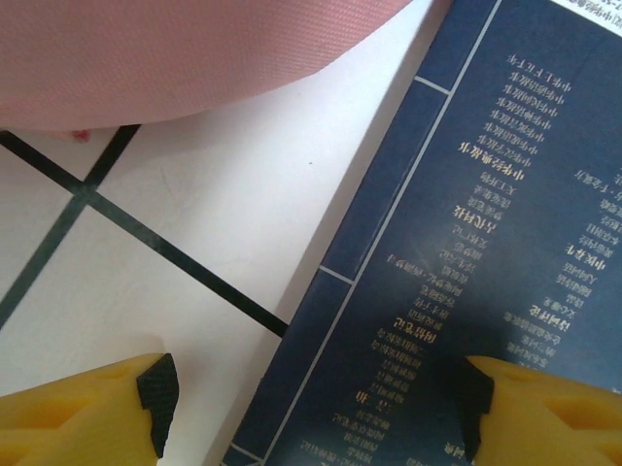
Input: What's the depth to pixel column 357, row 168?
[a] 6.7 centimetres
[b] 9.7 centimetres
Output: [b]
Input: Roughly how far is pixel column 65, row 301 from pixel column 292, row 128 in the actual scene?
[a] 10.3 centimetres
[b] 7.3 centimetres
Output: [b]
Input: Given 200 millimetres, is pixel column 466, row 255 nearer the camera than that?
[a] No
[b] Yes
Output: [b]
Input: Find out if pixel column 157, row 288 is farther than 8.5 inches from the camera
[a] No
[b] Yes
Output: [a]
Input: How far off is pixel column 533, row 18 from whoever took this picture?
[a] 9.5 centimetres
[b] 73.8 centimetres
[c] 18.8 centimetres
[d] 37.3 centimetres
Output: [a]
